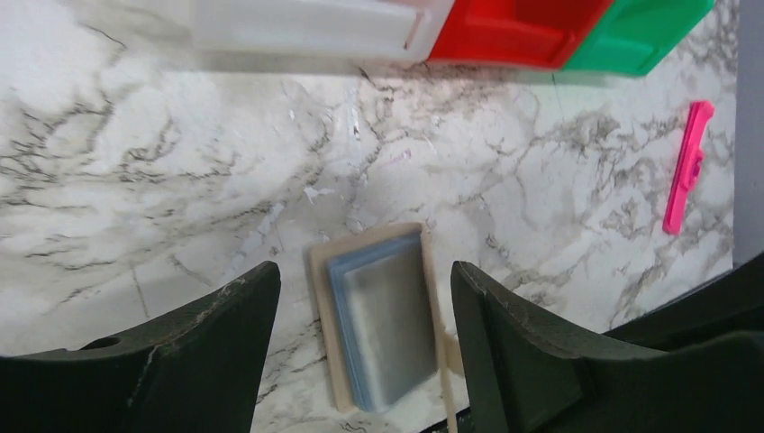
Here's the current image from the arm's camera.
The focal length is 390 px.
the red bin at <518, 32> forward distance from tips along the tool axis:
156 mm.
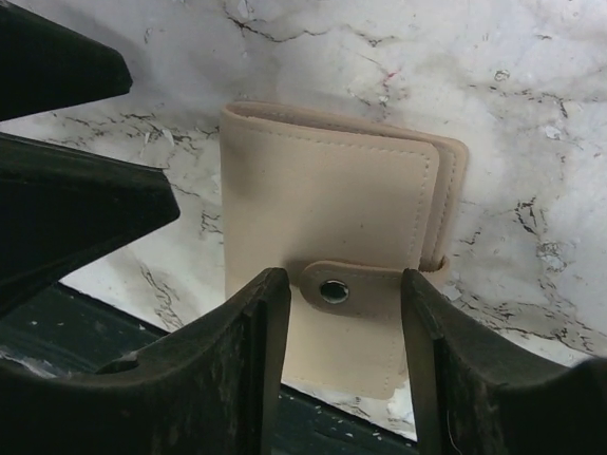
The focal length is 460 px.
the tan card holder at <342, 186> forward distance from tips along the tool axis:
17 mm.
